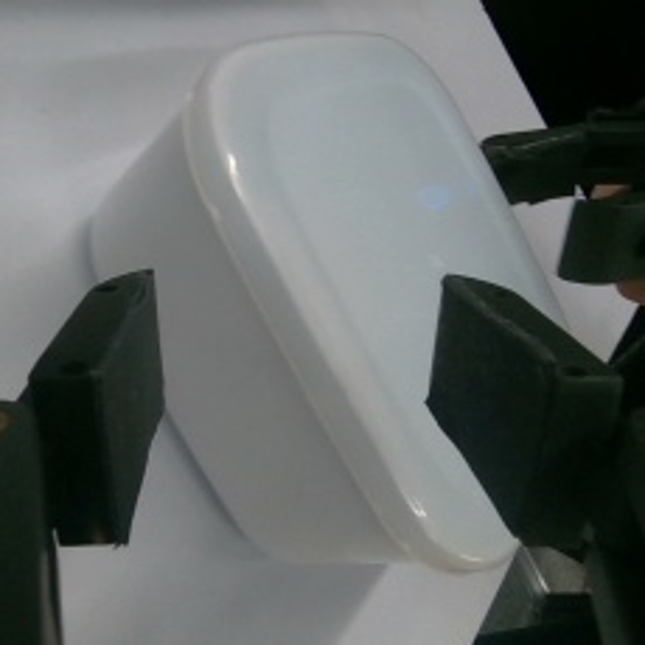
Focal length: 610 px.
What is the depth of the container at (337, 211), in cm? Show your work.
Actual size ≈ 11.0 cm
Edges: (211, 68), (477, 571)
Size in the image = sqrt((477 - 211)^2 + (571 - 68)^2) = 569 px
Depth = focal length * actual size / size in the image = 610 * 11.0 / 569 = 11.8 cm
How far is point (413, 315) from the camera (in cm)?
13.0
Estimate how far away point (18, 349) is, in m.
0.139
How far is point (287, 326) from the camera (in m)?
0.112
